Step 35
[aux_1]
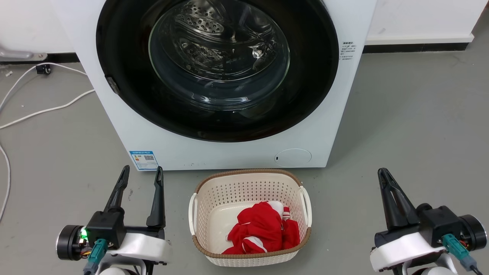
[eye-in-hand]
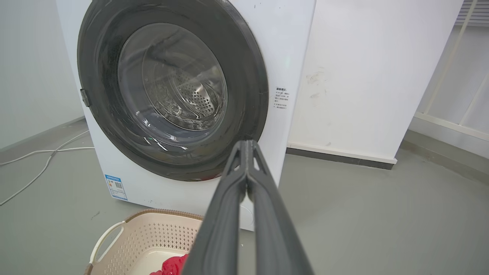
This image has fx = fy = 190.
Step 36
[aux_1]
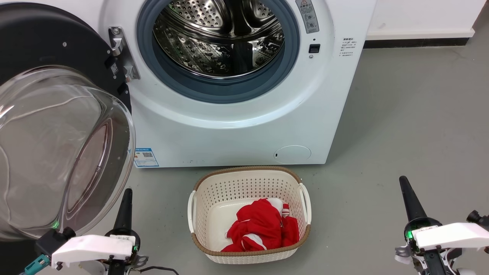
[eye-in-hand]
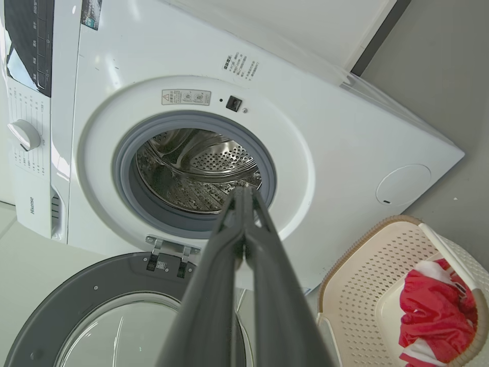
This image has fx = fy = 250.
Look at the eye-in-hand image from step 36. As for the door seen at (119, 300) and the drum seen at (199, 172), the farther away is the drum.
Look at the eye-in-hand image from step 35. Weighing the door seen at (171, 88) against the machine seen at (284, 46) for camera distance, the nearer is the machine.
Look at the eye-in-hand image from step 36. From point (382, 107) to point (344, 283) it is 38.4 cm.
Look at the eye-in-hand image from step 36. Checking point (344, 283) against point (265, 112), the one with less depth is point (265, 112).
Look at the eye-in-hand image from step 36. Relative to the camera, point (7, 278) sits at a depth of 100.7 cm.
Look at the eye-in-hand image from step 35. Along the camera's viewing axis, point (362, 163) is 107.3 cm out.
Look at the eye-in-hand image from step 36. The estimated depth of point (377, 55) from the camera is 89.4 cm.
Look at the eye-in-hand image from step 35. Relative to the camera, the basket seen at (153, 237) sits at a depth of 57.3 cm.
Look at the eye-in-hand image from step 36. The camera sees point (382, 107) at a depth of 42.7 cm.
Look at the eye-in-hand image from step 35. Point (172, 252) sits 57.6 cm from the camera.
